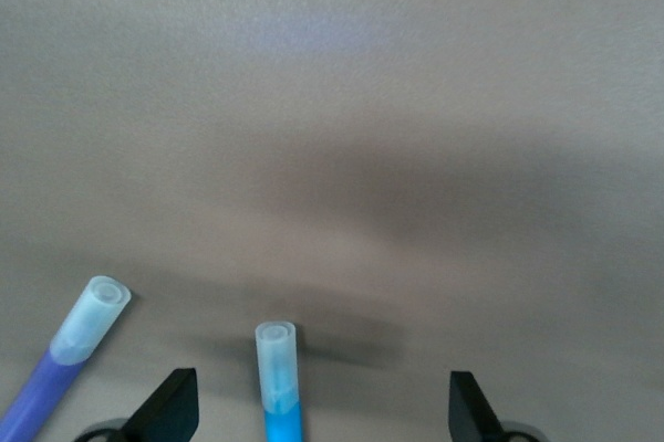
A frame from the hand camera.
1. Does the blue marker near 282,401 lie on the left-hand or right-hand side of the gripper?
left
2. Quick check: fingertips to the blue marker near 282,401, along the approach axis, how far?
0.7 centimetres
